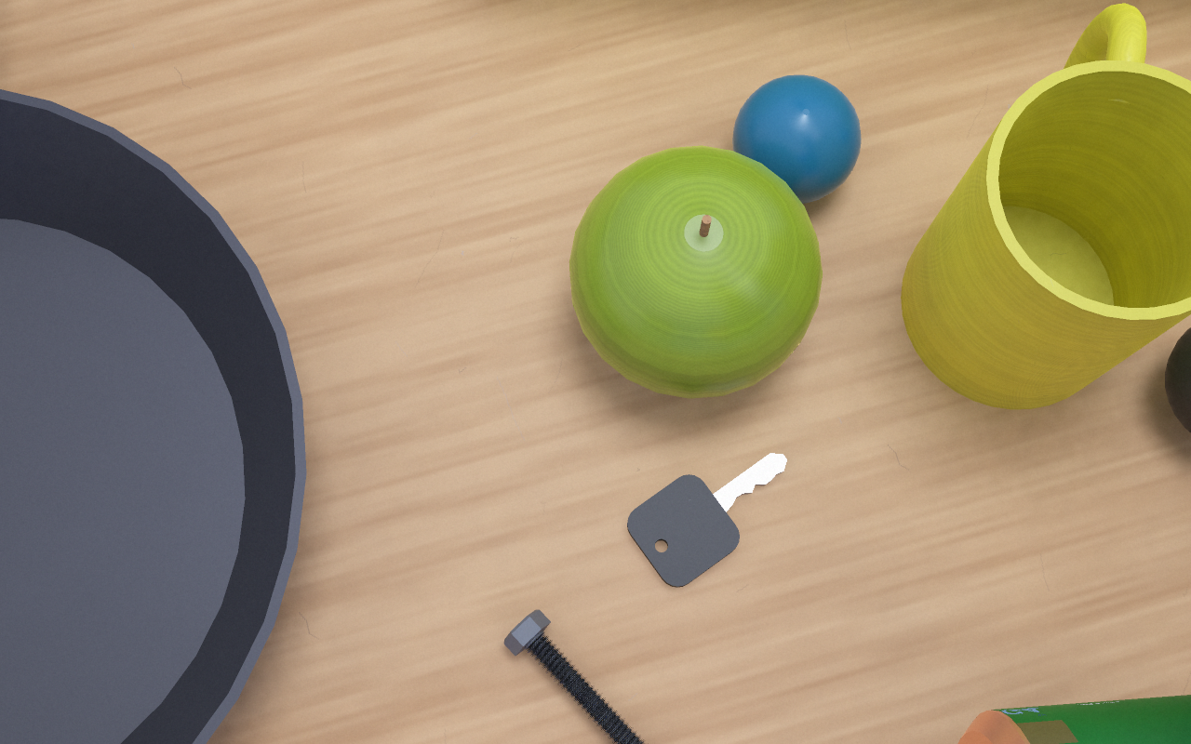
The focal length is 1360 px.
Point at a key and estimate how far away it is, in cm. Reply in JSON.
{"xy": [694, 522], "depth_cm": 41.3}
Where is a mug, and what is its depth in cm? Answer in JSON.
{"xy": [1073, 219], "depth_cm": 43.1}
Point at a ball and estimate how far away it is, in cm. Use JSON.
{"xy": [800, 134], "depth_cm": 40.6}
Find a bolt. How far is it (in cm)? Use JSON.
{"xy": [567, 675], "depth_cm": 39.6}
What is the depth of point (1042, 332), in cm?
35.5
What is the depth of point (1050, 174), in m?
0.411
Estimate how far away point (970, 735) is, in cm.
30.0
